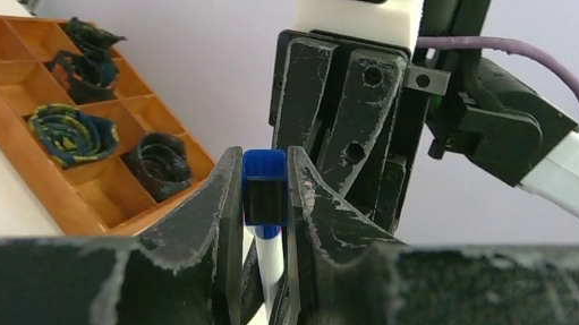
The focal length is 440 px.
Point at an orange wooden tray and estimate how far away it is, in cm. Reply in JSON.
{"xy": [7, 71], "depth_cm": 55.0}
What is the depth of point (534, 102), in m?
0.268
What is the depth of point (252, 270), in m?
0.172
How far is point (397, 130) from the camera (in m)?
0.212
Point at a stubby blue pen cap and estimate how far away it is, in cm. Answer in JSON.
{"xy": [263, 164], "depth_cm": 13.2}
